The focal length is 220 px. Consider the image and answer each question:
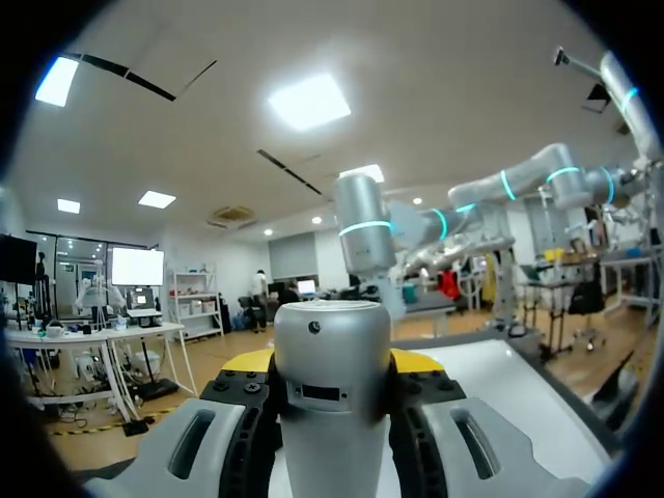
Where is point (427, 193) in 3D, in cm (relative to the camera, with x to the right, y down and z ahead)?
(186.9, -130.3, 413.7)

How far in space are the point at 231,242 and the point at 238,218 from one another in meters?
1.09

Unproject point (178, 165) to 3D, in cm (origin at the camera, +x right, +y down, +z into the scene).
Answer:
(-204.4, -117.9, 211.8)

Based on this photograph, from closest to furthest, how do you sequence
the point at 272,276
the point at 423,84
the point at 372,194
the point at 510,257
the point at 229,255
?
the point at 372,194, the point at 423,84, the point at 510,257, the point at 229,255, the point at 272,276

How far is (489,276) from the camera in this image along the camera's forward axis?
3.59 metres

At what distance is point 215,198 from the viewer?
10.788 ft

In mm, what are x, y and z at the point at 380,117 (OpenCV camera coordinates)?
(464, -1503, 2006)

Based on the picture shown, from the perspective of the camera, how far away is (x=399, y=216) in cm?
43.9

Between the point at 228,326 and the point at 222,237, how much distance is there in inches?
87.27

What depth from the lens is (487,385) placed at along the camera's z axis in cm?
32.4

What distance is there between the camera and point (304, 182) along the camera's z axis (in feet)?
10.98

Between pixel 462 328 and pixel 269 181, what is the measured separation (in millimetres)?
3754

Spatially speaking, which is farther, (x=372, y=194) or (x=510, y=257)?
(x=510, y=257)

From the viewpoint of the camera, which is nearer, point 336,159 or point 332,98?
point 332,98

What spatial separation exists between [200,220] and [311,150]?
3078 mm

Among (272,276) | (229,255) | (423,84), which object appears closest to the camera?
(423,84)

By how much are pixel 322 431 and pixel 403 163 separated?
11.289 ft

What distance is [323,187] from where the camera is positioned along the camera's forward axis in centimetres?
363.7

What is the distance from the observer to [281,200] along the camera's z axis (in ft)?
12.88

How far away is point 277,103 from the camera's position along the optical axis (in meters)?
1.53

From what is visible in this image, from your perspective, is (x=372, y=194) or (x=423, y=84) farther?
(x=423, y=84)

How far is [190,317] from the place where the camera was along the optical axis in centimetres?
365.5

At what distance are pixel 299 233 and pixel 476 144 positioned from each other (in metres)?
4.48
